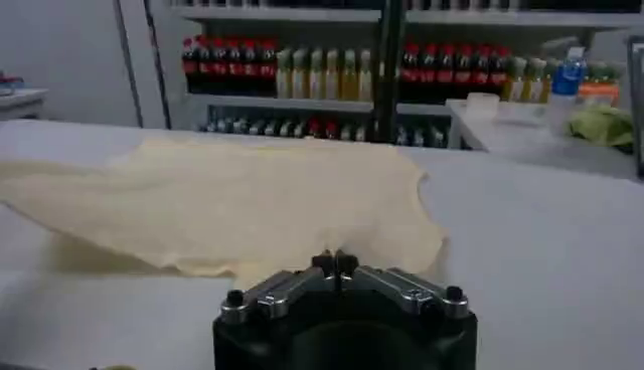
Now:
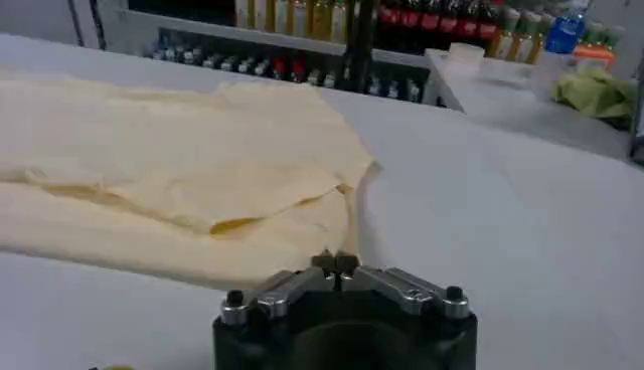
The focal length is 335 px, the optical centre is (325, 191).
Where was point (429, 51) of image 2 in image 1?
[449, 101]
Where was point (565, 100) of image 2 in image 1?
[577, 133]
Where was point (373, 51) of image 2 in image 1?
[398, 106]
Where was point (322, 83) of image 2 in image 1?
[354, 137]
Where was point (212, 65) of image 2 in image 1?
[257, 131]
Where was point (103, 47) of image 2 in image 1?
[167, 124]
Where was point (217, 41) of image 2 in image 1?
[261, 111]
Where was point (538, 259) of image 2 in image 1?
[563, 258]
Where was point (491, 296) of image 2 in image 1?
[528, 282]
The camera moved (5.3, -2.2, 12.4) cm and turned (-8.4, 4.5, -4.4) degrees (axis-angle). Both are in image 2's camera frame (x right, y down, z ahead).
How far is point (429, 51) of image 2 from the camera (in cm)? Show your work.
Match in image 1: (449, 101)
Lens distortion: small
Corrected for the turn = (449, 101) rotated by (8.4, -4.5, 4.4) degrees = (434, 58)
Parallax in y = 58 - 51 = 7 px, too small to triangulate
Estimated depth ~ 105.6 cm
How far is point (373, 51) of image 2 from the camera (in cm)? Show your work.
Match in image 1: (398, 106)
Lens distortion: small
Corrected for the turn = (398, 106) rotated by (8.4, -4.5, 4.4) degrees = (382, 58)
Parallax in x = 382 - 373 = 9 px, too small to triangulate
Estimated depth ~ 122.4 cm
